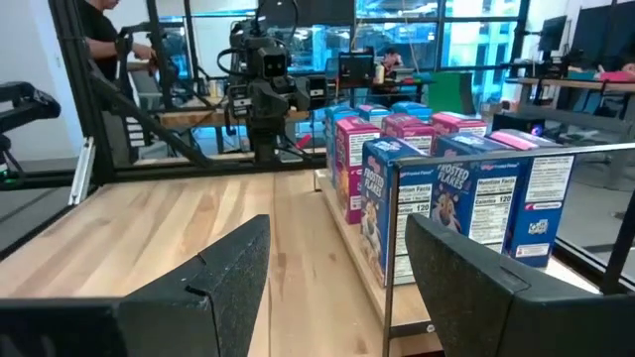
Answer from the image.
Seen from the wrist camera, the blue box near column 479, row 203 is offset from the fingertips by 12.8 centimeters right.
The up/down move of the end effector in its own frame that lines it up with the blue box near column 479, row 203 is 6.1 centimeters down.
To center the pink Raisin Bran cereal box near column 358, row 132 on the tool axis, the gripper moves 4.0 centimeters right and 3.0 centimeters down.
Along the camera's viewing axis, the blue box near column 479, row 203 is 27.0 centimeters out.
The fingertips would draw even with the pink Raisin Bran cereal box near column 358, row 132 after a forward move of 27.6 centimeters.
